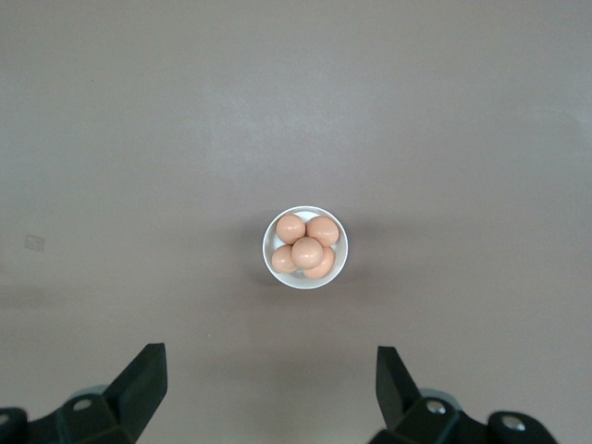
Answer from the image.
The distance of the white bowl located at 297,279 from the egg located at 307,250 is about 6.2 centimetres.
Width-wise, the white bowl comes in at 12.0 centimetres.
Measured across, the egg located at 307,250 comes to 4.2 centimetres.
